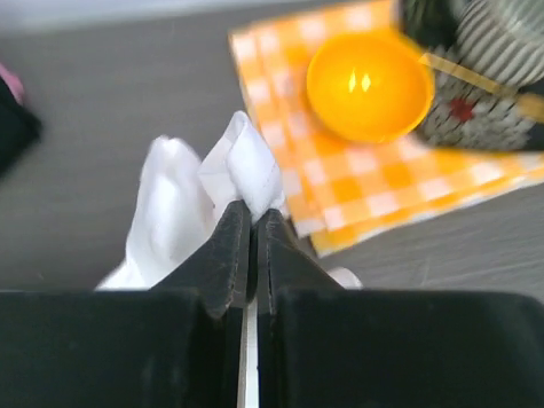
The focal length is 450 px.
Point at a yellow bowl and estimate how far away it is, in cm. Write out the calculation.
Pixel: (369, 81)
Endpoints: (307, 92), (433, 82)
Size in pixels = √((433 − 307)² + (92 − 82)²) = 126 px
Real size ≈ 11.2 cm
Distance from the camera = focal length × real size ÷ size in pixels = 450 × 11.2 ÷ 126 = 40.0 cm
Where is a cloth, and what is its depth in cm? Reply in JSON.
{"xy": [351, 190], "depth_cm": 40.9}
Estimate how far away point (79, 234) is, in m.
0.40
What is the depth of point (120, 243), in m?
0.40
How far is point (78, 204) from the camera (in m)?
0.41
